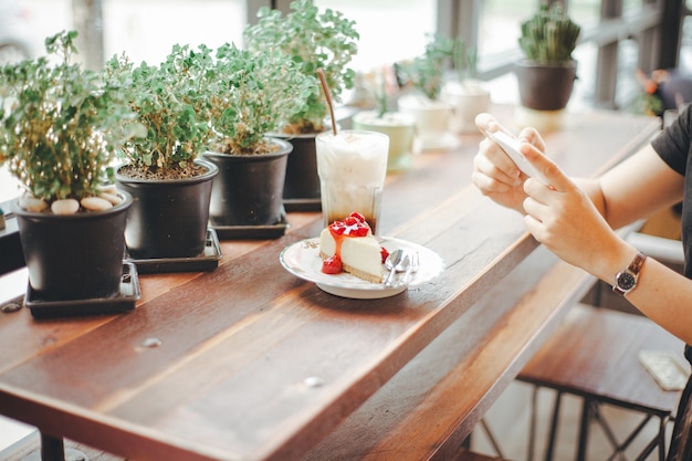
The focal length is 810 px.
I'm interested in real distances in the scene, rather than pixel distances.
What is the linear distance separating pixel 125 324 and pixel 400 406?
61 cm

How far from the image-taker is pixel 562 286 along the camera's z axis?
212 centimetres

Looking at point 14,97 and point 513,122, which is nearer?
point 14,97

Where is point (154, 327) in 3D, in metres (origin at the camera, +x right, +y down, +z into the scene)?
(-0.25, 0.13, 1.08)

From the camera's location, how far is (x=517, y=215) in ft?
5.42

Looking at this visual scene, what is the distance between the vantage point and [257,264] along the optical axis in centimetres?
132

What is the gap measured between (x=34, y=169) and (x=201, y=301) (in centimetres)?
29

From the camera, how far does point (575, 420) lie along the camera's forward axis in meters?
3.18

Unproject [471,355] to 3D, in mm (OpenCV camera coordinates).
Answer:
(265, 263, 1717)

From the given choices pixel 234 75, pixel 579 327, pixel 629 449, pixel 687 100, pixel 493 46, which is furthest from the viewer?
pixel 687 100

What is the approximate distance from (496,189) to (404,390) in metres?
0.42

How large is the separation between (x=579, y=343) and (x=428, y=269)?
114 cm

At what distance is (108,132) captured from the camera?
1.07m

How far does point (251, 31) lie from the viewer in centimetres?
158

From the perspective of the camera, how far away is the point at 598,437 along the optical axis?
3049 mm

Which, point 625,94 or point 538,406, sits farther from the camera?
point 625,94

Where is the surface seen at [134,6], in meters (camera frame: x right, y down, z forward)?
(-0.44, -0.46, 1.68)

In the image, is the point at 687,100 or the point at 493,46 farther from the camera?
the point at 687,100

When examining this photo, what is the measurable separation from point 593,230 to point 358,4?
1.64 meters

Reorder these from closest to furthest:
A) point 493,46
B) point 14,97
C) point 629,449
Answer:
point 14,97, point 629,449, point 493,46

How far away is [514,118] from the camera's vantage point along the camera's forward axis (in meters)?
2.51

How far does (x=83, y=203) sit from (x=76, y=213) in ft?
0.07

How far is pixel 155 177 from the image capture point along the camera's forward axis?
125 cm
